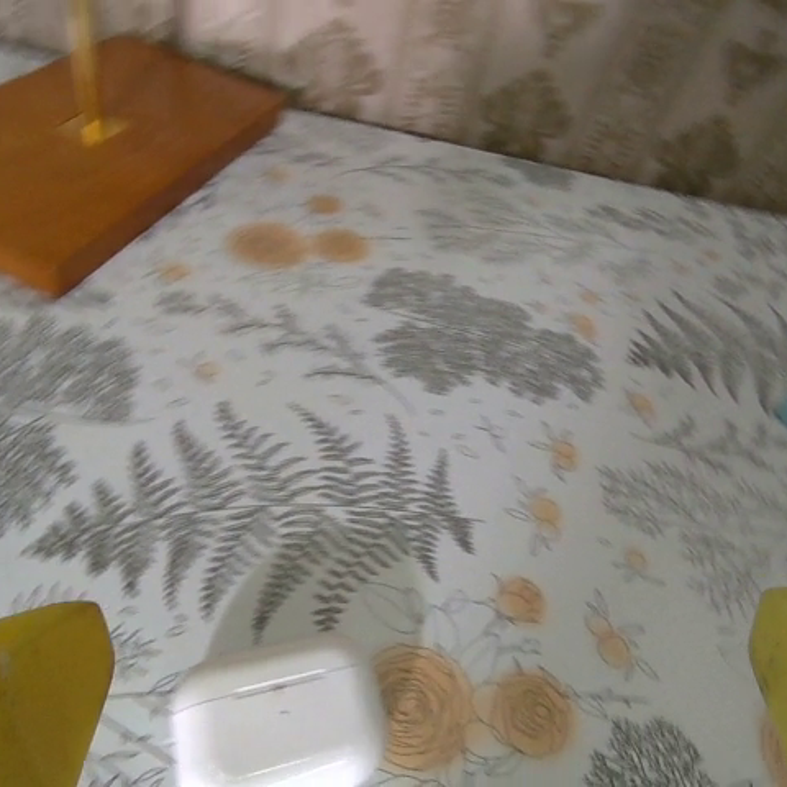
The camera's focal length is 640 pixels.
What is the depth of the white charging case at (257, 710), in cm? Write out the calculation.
True span ~ 5.9 cm
Edges: (172, 710), (381, 710)
Apparent span = 381 - 172 = 209 px
Depth = focal length * true span / apparent span = 640 * 5.9 / 209 = 18.1 cm
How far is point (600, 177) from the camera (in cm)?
48.6
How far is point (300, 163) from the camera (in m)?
0.40
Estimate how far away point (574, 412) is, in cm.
31.4
